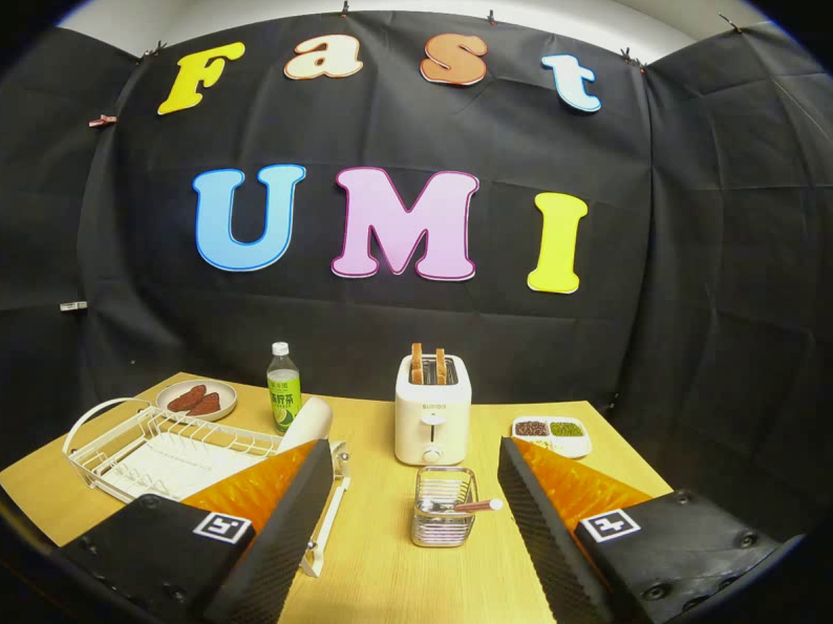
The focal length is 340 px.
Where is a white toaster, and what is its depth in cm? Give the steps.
Position in the image: (429, 403)
Edges: (396, 410), (469, 410)
Span in the image = 469 - 396 = 73 px
Actual span ≈ 11.1 cm
Depth = focal length × actual span / span in the image = 340 × 11.1 / 73 = 51.7 cm
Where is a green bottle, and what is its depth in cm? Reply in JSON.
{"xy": [284, 379], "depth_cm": 55.3}
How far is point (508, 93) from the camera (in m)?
0.793
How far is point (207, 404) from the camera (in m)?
0.617
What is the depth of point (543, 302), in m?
0.857
